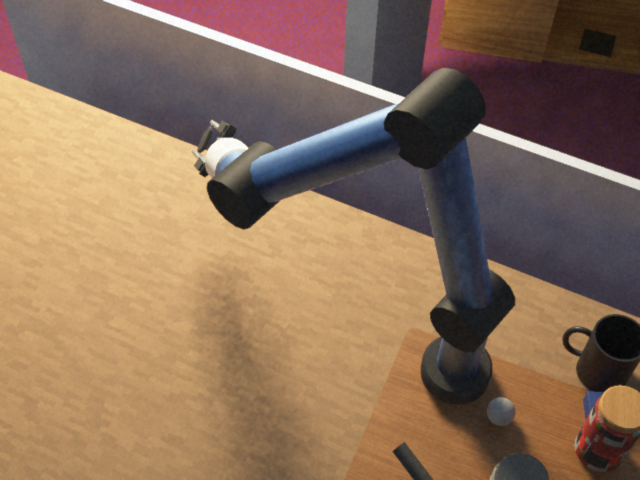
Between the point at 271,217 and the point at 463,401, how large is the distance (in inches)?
18.66

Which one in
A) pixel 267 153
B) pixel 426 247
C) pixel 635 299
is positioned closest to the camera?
pixel 267 153

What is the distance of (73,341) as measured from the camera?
1.536 metres

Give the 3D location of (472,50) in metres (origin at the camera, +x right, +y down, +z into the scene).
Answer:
(0.466, -0.579, 2.916)

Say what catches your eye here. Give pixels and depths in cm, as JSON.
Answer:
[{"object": "jar", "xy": [610, 429], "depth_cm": 131.5}]

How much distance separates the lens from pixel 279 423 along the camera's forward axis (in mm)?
1457

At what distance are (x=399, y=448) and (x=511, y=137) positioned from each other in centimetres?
60.3

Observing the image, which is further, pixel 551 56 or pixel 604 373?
pixel 551 56

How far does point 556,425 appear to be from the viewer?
1.461 meters

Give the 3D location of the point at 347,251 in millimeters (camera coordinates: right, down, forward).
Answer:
(47, 20, 1645)

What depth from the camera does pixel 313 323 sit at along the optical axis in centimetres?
156.1

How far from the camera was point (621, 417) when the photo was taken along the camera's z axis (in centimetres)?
130.7

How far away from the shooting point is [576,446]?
142.5 centimetres

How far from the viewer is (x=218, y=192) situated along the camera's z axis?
4.204ft

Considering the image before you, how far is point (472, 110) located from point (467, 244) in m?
0.195

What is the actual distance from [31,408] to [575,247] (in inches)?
38.67

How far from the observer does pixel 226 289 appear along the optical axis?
1597mm

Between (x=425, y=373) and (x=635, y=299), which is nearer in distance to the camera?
(x=425, y=373)
